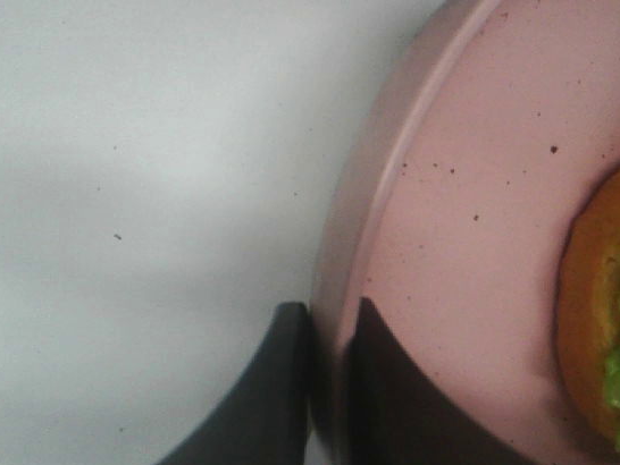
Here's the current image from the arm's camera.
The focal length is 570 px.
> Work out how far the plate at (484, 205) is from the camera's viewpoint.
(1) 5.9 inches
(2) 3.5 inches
(1) 5.9 inches
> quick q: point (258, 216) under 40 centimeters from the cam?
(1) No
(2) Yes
(2) Yes
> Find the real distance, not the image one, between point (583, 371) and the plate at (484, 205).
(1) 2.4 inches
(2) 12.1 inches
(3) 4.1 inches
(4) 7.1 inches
(1) 2.4 inches
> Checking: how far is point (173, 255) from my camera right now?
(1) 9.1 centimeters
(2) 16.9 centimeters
(2) 16.9 centimeters
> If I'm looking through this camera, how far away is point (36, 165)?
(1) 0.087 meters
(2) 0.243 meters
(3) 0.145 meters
(3) 0.145 meters
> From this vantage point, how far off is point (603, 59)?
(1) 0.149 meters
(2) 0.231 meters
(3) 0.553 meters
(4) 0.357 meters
(1) 0.149 meters
